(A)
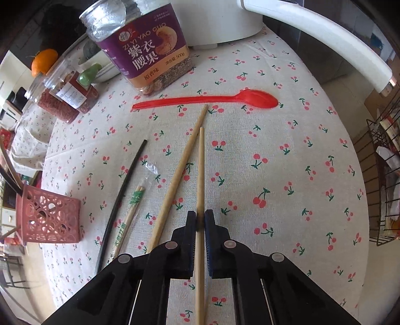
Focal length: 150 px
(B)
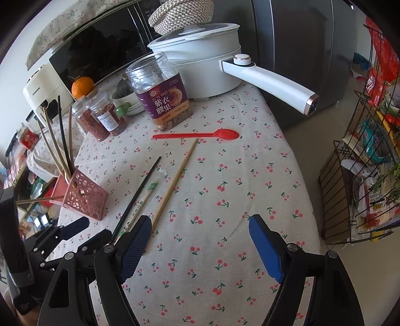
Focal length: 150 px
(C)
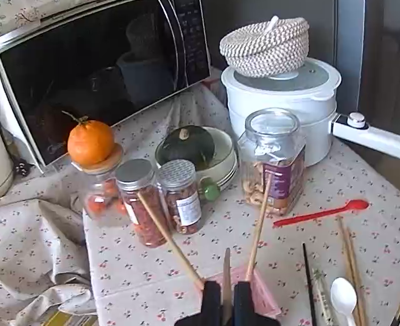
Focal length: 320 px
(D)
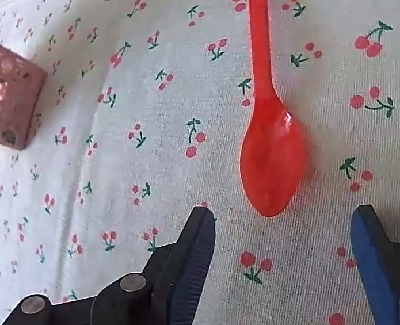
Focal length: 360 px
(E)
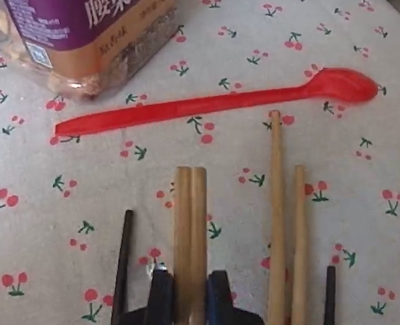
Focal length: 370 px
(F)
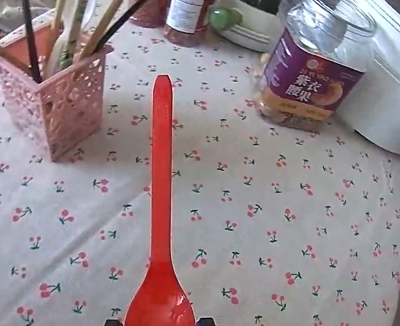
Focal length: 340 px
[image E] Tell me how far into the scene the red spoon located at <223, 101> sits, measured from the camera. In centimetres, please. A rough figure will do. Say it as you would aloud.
Twenty centimetres.
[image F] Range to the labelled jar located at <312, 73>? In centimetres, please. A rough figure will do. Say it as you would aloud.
Thirty-three centimetres.
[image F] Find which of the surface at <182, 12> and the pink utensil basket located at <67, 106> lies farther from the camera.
The surface at <182, 12>.
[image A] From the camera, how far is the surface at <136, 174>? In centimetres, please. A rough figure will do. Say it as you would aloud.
Sixteen centimetres.
